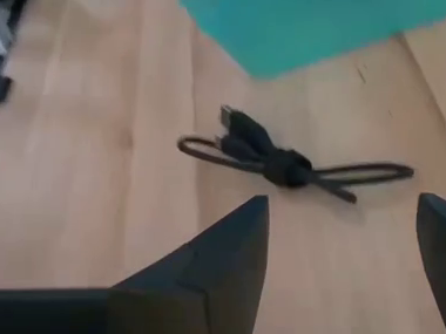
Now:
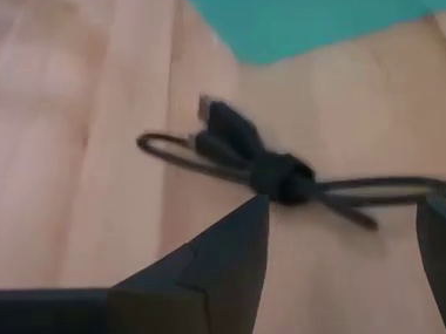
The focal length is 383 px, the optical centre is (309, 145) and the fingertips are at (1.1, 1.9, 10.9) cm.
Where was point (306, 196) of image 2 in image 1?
[305, 180]
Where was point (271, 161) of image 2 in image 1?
[280, 156]
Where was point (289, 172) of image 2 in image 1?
[292, 164]
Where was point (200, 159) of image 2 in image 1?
[225, 156]
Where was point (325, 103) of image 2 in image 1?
[318, 108]
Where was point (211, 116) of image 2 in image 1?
[232, 123]
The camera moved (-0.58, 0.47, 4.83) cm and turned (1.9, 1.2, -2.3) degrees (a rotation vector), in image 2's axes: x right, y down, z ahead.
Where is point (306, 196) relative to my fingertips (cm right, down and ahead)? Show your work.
Same point in image 1: (305, 180)
Lens distortion: small
With the camera's turn undone = (305, 180) rotated by (-1.9, -1.2, 2.3) degrees = (295, 193)
Disparity in x = 295 − 306 = -11 px
Pixels from centre = 295 − 309 = -14 px
Depth = (focal length × move right − pixels from centre × move ahead) ÷ disparity = (383 × (-0.58) − (-14) × 4.83) ÷ (-11) = (-222.14 − (-67.62)) ÷ (-11) = -154.52 ÷ (-11) = 14.0 cm
Right of the camera = (x − centre x) × depth ÷ focal length = (306 − 309) × 14.0 ÷ 383 = -0.1 cm
Down from the camera = (y − centre y) × depth ÷ focal length = (196 − 145) × 14.0 ÷ 383 = 1.9 cm
Offset = (right, down, depth) − fingertips = (-0.1, 1.9, 14.0) − (1.1, 1.9, 10.9) = (-1.2, 0.0, 3.1) cm
Between the fingers? no
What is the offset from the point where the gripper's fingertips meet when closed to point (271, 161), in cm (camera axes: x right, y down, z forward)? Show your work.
Same point in image 1: (280, 156)
Lens distortion: small
With the camera's turn undone = (280, 156) rotated by (-1.9, -1.2, 2.3) degrees = (271, 167)
Disparity in y = 167 − 161 = 6 px, too small to triangulate
Depth by eye ≈ 14.6 cm
Right of the camera = (x − centre x) × depth ÷ focal length = (271 − 309) × 14.6 ÷ 383 = -1.4 cm
Down from the camera = (y − centre y) × depth ÷ focal length = (161 − 145) × 14.6 ÷ 383 = 0.6 cm
Offset = (right, down, depth) − fingertips = (-1.4, 0.6, 14.6) − (1.1, 1.9, 10.9) = (-2.5, -1.3, 3.7) cm
Between the fingers? no
